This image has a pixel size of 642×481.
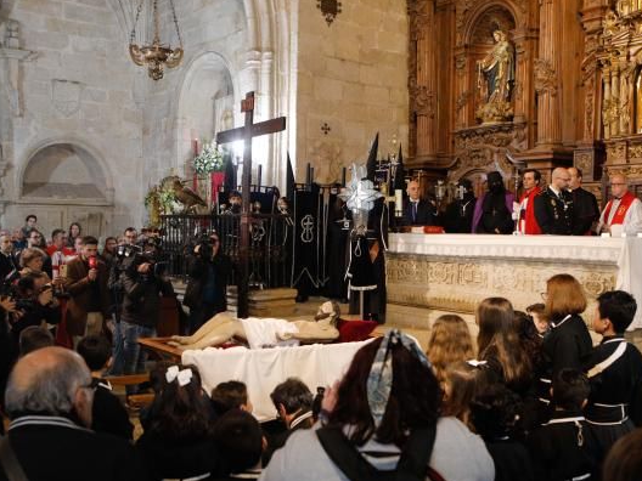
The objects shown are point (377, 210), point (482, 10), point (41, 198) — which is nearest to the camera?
point (377, 210)

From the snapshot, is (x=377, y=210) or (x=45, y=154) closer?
(x=377, y=210)

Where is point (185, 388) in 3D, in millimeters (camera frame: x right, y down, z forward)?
(-499, 543, 2705)

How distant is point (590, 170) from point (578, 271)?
12.6 ft

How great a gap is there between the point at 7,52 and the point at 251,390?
489 inches

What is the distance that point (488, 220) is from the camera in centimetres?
960

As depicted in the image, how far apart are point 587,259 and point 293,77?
6600 millimetres

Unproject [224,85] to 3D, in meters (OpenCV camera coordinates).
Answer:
(-2.03, -3.24, 15.58)

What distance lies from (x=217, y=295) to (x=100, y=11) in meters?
10.7

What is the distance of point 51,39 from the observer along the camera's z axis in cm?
1565

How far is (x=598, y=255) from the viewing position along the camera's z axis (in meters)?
6.85

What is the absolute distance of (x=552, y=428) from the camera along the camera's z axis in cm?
301

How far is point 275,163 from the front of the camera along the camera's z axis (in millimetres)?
12150

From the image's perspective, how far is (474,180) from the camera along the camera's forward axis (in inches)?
481

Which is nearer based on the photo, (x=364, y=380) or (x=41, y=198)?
(x=364, y=380)

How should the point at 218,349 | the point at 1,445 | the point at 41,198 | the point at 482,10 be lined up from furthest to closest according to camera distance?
the point at 41,198 → the point at 482,10 → the point at 218,349 → the point at 1,445

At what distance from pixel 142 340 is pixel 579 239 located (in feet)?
13.4

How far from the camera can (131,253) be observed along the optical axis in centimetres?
716

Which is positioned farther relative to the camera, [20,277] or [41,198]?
[41,198]

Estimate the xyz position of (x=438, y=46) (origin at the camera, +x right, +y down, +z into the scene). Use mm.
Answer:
(2031, -3362, 13045)

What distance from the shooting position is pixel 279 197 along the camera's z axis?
35.6 feet

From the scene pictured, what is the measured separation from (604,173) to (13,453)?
9.73 metres

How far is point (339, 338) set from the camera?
5.91 meters
